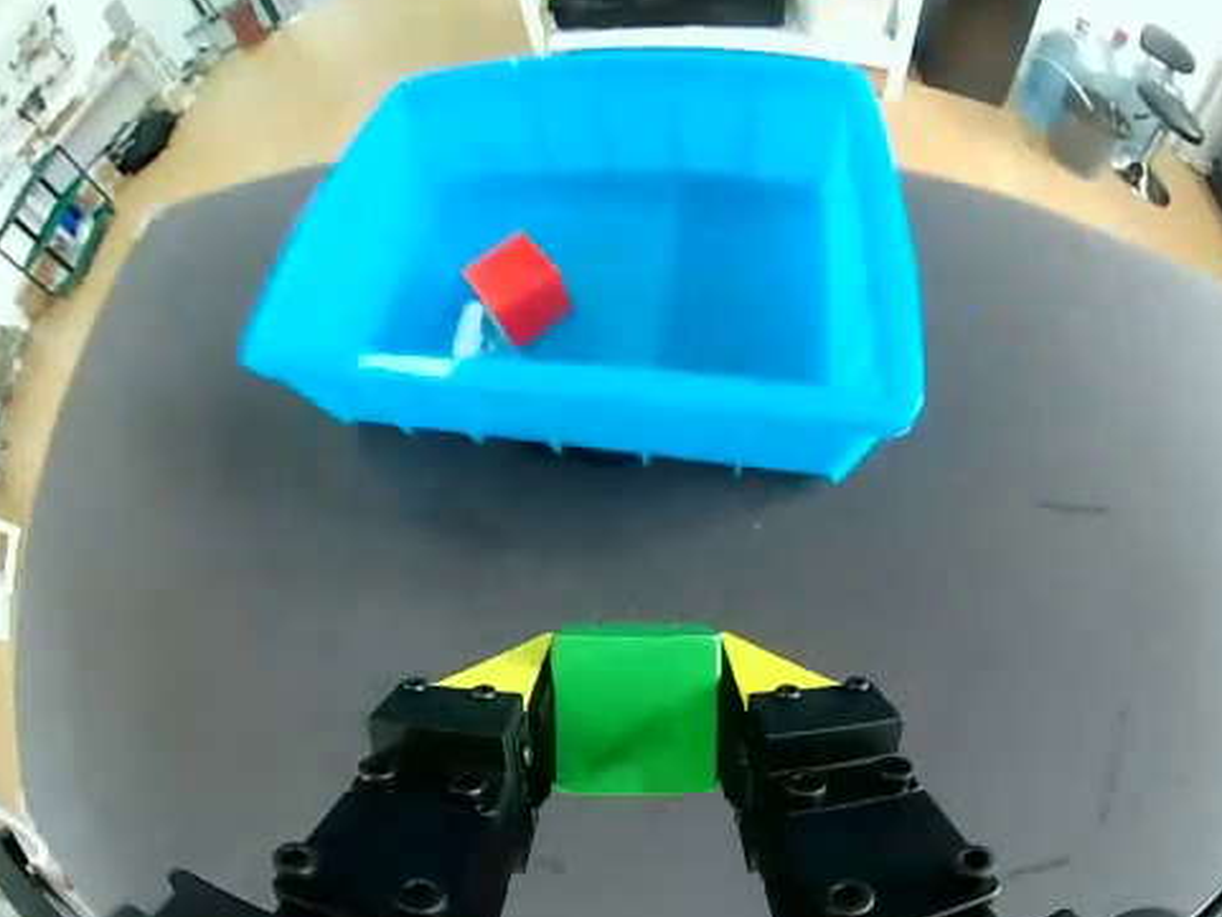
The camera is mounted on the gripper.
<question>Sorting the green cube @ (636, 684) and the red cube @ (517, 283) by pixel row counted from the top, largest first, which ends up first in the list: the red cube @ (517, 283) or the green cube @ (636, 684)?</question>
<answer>The green cube</answer>
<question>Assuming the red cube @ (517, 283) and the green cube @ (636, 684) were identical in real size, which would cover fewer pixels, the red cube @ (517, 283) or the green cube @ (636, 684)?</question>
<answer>The red cube</answer>
